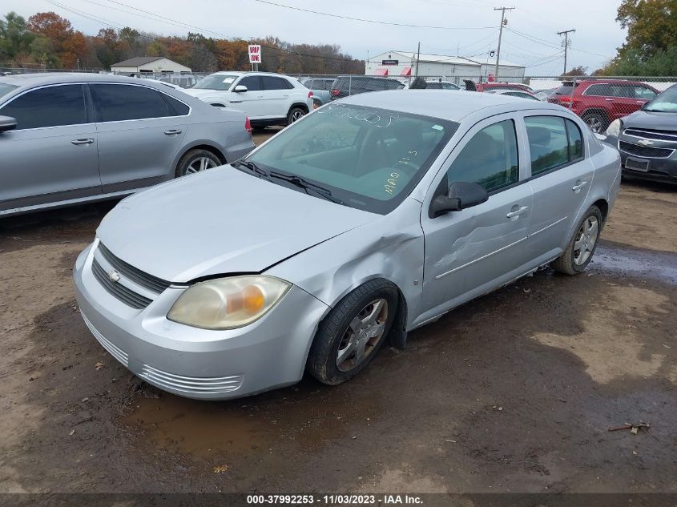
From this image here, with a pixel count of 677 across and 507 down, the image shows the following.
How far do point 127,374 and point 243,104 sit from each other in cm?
1202

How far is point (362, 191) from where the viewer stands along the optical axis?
3.43m

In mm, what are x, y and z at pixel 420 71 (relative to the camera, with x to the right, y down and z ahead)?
(11822, -26310, 78312)

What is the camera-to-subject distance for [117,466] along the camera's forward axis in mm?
2543

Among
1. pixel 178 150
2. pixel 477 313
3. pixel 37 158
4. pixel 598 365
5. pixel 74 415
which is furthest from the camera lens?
pixel 178 150

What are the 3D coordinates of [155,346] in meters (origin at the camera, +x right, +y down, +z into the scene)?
(-0.87, 0.44, 2.59)

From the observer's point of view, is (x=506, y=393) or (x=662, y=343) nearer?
(x=506, y=393)

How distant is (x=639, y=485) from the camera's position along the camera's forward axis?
2.62 meters

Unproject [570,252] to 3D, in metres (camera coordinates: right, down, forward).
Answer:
(2.15, -0.01, 5.01)

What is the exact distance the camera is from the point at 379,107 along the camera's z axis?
4090mm

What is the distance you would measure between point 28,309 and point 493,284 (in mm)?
3532

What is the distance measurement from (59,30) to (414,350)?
284 feet

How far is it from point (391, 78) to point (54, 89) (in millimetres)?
14768

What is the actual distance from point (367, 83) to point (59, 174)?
47.0 feet

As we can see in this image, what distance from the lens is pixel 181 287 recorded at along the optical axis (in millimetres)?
2637

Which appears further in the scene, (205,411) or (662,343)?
(662,343)

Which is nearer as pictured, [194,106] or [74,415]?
[74,415]

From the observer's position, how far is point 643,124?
9.35 meters

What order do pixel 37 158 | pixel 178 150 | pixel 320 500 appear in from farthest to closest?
pixel 178 150 → pixel 37 158 → pixel 320 500

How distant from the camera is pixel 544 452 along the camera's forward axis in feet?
9.18

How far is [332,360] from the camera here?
9.75ft

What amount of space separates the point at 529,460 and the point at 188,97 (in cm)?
583

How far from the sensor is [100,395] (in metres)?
3.07
